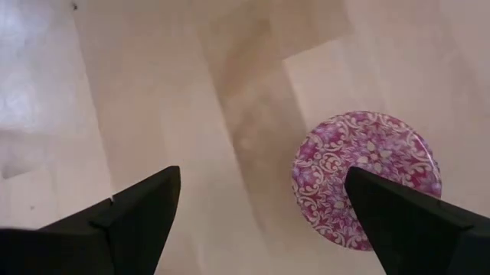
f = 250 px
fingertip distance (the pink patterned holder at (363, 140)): 4.8 cm
